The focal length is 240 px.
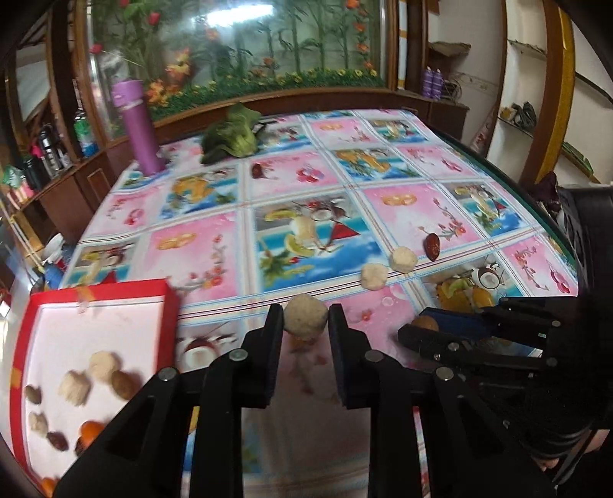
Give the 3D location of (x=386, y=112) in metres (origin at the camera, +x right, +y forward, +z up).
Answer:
(0.231, 0.544, 0.392)

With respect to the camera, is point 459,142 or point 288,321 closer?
point 288,321

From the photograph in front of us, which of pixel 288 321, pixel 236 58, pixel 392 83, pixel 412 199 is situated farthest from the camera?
pixel 392 83

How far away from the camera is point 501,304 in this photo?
124mm

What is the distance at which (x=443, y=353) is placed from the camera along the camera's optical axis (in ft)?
0.361

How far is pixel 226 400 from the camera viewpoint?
0.056 meters

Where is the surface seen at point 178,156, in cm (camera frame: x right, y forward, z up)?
(-28.9, 45.6, 22.3)

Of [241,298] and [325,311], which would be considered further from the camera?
[241,298]

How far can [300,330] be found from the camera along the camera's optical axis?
113 mm

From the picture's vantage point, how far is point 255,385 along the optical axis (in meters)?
0.069

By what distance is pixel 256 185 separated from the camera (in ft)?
1.080

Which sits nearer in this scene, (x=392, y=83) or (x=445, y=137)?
(x=445, y=137)

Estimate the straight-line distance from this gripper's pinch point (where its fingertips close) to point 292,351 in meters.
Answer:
0.053

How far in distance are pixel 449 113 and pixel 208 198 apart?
1631 millimetres

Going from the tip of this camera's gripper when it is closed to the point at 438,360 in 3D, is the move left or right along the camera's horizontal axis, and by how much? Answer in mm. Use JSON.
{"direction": "right", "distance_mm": 79}

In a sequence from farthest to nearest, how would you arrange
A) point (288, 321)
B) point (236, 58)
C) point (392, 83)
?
point (392, 83) → point (236, 58) → point (288, 321)

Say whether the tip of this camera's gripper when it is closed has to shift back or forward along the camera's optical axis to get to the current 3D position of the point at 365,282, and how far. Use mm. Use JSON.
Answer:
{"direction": "forward", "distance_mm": 66}

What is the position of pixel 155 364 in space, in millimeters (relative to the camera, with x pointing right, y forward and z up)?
(-100, 123, -76)

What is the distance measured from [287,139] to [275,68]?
95.3 cm

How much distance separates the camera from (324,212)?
0.277 m

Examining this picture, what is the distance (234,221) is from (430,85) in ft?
5.128

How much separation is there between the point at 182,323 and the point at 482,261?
0.317 m

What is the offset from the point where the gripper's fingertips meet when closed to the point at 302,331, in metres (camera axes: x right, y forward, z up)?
(0.000, -0.017, -0.004)

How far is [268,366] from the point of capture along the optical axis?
0.078 metres

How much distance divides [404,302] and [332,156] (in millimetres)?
292

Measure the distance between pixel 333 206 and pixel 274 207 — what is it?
0.073m

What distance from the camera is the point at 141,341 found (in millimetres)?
160
